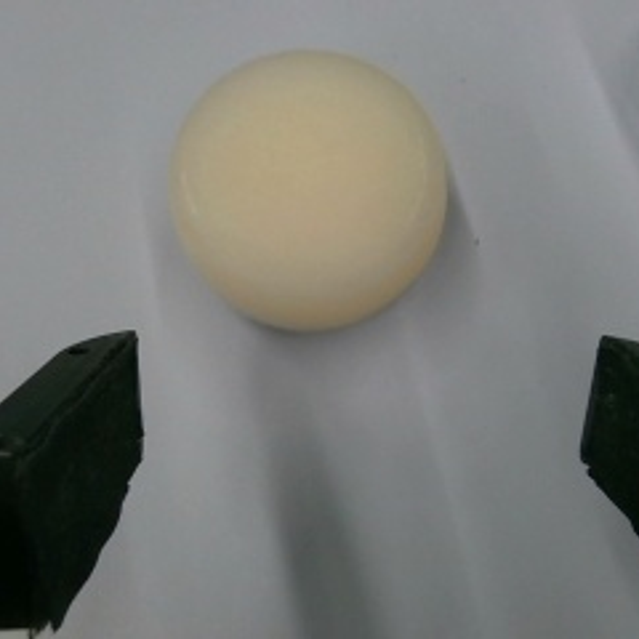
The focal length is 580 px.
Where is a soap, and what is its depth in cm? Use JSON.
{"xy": [307, 169], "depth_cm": 12.6}
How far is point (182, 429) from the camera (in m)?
0.151
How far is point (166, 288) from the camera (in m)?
0.159
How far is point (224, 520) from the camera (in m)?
0.145
